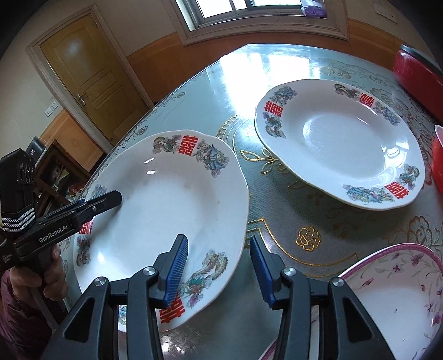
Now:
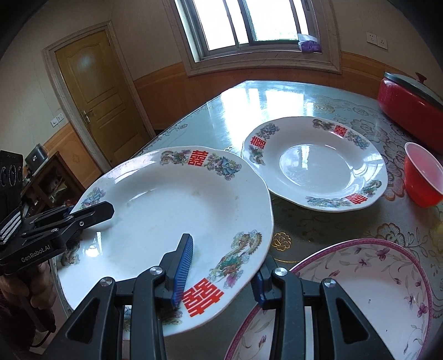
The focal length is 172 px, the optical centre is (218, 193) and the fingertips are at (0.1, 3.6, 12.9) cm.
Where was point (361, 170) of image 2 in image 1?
[394, 150]
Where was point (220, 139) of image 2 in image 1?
[224, 106]
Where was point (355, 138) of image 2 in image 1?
[384, 111]
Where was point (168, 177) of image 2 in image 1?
[161, 167]
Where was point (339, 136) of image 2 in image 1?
[366, 107]
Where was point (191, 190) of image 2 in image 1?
[183, 182]
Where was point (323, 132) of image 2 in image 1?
[348, 100]
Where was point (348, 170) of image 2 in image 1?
[381, 150]
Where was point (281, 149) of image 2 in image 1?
[302, 118]
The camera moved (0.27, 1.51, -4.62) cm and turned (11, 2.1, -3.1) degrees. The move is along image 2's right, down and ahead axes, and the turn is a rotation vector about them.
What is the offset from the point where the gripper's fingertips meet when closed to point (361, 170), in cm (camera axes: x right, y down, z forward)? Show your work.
In image 1: (394, 150)
Lens distortion: too large to triangulate
Depth ≈ 17.5 cm
Right of the camera ≈ 19.9 cm
Down from the camera ≈ -3.3 cm
Offset = (right, down, depth) − fingertips = (19.9, -3.3, 17.5) − (0.1, 3.6, 12.9) = (19.8, -6.9, 4.6) cm
Between the fingers? no
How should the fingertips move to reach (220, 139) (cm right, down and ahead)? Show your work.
In image 1: (224, 106)
Lens distortion: small
With the camera's turn undone = (224, 106) rotated by (-11, -2.1, 3.1) degrees = (221, 145)
Shift in y = 145 − 139 = 6 px, too small to triangulate
Depth ≈ 31.2 cm
Right of the camera ≈ 0.4 cm
Down from the camera ≈ -10.1 cm
Offset = (right, down, depth) − fingertips = (0.4, -10.1, 31.2) − (0.1, 3.6, 12.9) = (0.3, -13.7, 18.3) cm
Between the fingers? no
